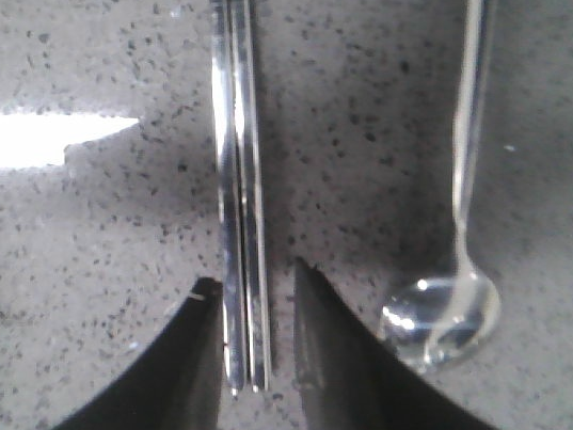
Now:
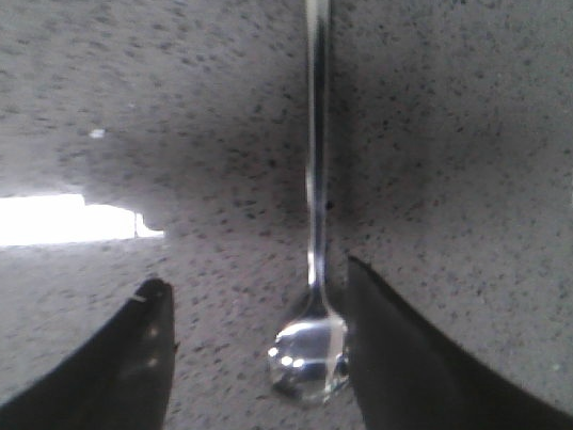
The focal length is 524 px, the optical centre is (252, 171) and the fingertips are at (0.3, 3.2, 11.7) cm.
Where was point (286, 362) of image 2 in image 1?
[395, 321]
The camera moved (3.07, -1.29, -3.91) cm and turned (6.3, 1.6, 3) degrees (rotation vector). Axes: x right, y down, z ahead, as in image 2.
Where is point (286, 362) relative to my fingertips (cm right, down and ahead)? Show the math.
Same point in image 1: (395, 321)
Lens distortion: small
Without the rotation = (395, 321) rotated by (-6.3, -1.6, -3) degrees = (394, 376)
Disparity in x = 394 - 286 = 108 px
Pixels from centre = 394 - 252 = 142 px
Depth = (focal length · move right - pixels from centre · move ahead) / disparity = (524 · 3.07 - 142 · (-3.91)) / 108 = (1608.68 - (-555.22)) / 108 = 2163.9 / 108 = 20.0 cm
Right of the camera = (x - centre x) · depth / focal length = (286 - 252) · 20.0 / 524 = 1.3 cm
Down from the camera = (y - centre y) · depth / focal length = (362 - 171) · 20.0 / 524 = 7.3 cm
Offset = (right, down, depth) - fingertips = (1.3, 7.3, 20.0) - (0.3, 3.2, 11.7) = (1.0, 4.1, 8.3) cm
Between the fingers? no
